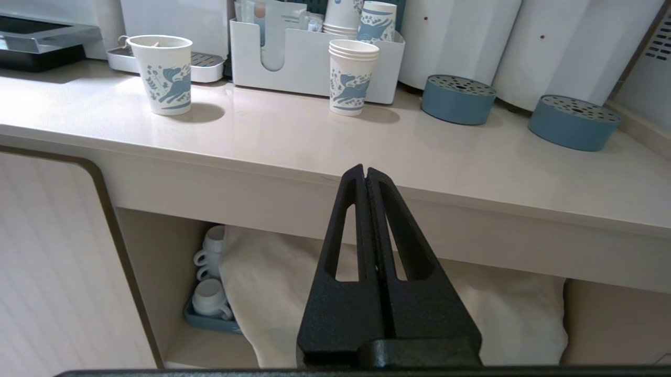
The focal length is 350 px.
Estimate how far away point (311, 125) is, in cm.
49.2
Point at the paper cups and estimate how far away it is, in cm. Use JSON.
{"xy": [353, 79], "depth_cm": 50.3}
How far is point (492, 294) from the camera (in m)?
0.64
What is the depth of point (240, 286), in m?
0.68
